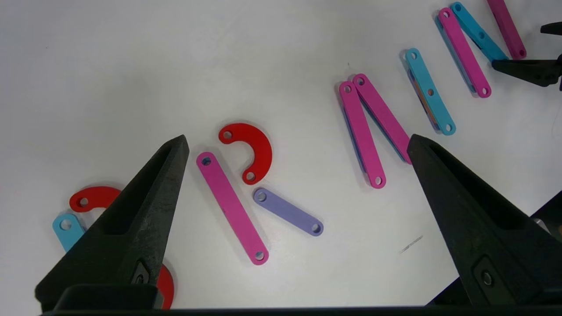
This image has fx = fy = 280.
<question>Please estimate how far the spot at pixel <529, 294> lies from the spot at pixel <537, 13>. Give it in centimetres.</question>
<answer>53.2</answer>
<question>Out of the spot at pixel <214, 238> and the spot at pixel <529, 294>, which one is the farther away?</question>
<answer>spot at pixel <214, 238></answer>
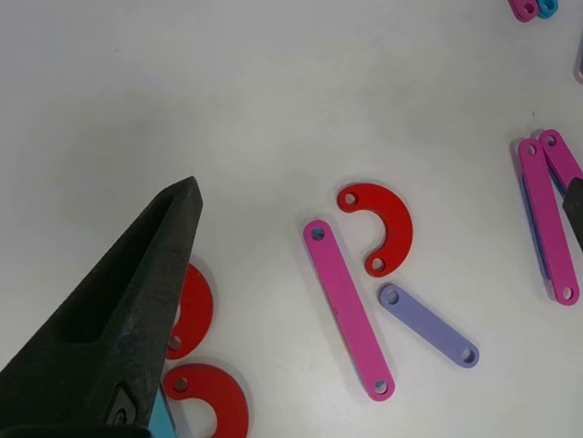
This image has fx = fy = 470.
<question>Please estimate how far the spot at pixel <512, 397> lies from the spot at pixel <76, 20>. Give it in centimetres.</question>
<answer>41.1</answer>
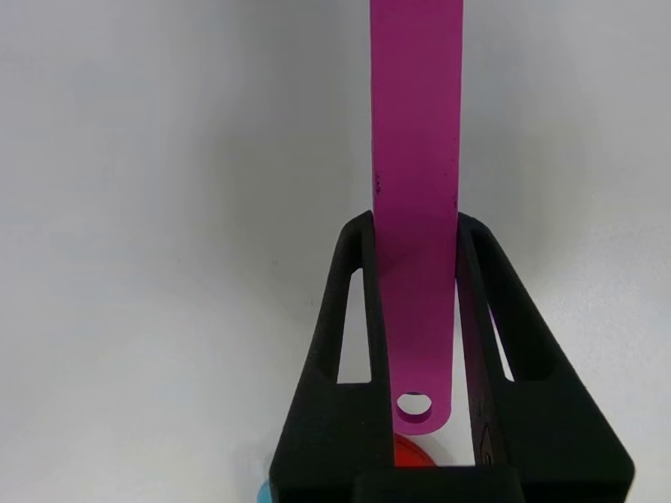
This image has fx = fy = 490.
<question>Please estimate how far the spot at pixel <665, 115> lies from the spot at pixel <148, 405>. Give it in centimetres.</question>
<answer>19.7</answer>
